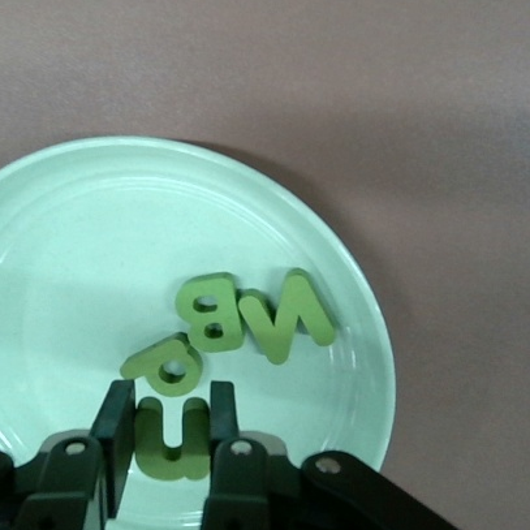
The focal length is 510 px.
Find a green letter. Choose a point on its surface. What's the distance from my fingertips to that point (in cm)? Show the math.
Where the fingertips would meet: at (170, 428), depth ~ 16.4 cm
Green letter: at (300, 304), depth ~ 19.4 cm
Ahead = object depth - fingertip depth = 19.4 - 16.4 = 3.0 cm
Right of the fingertips ~ 4.8 cm
Down from the fingertips ~ -3.7 cm
Distance = sqrt(ahead**2 + right**2 + down**2) = sqrt(3.0**2 + 4.8**2 + (-3.7)**2) = 6.8 cm
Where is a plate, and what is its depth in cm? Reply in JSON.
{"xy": [51, 276], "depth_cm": 21.7}
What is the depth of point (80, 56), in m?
0.200
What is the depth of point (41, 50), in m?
0.201
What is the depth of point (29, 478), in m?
0.113
